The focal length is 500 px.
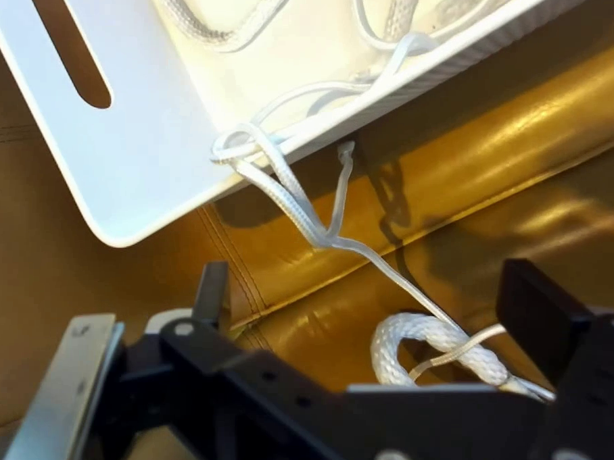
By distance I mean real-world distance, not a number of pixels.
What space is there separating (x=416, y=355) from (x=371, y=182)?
0.448 ft

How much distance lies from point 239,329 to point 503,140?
24.2 centimetres

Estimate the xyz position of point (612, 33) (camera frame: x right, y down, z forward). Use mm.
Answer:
(173, -112, 292)

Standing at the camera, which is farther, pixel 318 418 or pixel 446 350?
pixel 446 350

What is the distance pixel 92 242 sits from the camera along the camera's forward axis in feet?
1.130

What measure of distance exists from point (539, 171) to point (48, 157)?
34.1cm

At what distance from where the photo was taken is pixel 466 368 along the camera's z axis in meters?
0.370

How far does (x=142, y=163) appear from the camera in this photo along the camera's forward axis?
33.6 centimetres

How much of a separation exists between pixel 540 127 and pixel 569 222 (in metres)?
0.064

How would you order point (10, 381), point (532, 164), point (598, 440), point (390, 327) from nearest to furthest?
point (598, 440) < point (10, 381) < point (532, 164) < point (390, 327)

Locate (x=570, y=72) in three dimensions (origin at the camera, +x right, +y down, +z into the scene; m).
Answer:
(0.156, -0.094, 0.304)

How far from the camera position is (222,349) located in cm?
10.6

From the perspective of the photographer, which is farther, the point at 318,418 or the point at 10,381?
the point at 10,381

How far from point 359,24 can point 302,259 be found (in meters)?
0.178

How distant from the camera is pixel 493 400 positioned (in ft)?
0.306

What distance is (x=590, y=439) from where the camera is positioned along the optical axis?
76 millimetres

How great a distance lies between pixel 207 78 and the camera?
40.3 cm

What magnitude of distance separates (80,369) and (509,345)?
32.6 centimetres

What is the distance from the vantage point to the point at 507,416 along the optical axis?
89mm

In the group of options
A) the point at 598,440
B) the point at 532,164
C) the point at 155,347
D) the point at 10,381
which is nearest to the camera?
the point at 598,440

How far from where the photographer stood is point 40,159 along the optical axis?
351mm

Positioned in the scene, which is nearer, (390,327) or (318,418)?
(318,418)

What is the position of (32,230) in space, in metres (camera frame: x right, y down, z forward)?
(-0.183, 0.000, 0.320)
